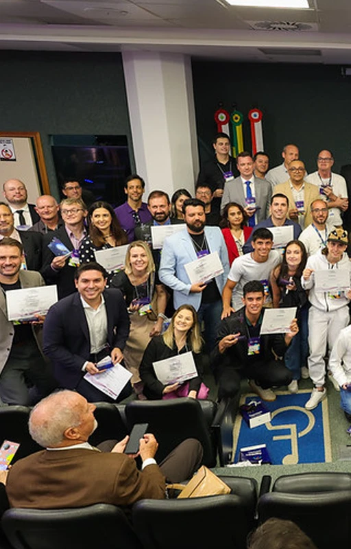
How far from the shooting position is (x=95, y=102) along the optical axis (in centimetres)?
696

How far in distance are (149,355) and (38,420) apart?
167 cm

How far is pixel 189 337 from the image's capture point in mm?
3975

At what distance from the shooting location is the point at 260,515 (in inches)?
85.7

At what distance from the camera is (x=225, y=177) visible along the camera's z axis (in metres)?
6.01

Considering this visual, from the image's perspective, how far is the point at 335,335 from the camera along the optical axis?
426 centimetres

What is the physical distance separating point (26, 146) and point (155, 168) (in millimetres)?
1841

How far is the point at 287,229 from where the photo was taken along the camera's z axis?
4.56 meters

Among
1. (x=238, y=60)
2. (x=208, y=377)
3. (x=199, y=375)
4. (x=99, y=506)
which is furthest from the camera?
(x=238, y=60)

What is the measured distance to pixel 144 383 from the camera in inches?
154

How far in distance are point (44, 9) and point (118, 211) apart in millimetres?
1799

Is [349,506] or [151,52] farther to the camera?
[151,52]

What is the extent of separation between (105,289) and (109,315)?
0.71 feet

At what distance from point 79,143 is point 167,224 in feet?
9.55

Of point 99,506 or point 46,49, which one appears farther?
point 46,49

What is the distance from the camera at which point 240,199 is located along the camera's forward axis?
538 centimetres

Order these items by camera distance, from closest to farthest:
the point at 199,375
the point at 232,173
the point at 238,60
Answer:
the point at 199,375, the point at 232,173, the point at 238,60

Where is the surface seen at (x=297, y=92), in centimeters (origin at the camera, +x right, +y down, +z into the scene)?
(173, -257, 768)

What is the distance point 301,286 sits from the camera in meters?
4.27

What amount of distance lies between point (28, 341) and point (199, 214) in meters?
1.66

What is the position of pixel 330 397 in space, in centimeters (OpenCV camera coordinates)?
(123, 98, 430)

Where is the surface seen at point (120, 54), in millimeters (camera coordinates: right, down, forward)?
(-685, -2728, 6723)

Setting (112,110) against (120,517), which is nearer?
(120,517)
